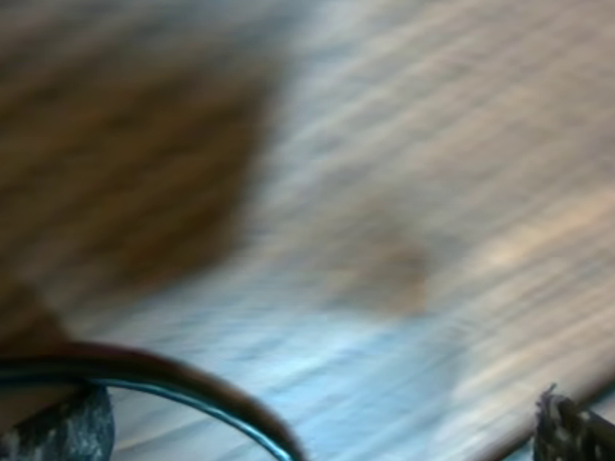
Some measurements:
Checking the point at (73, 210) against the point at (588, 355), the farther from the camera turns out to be the point at (588, 355).
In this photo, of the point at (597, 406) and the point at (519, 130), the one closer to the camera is the point at (519, 130).
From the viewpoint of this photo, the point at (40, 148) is 0.08 m away.
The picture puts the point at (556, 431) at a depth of 0.08 m.
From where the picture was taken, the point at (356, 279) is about 0.10 m away.
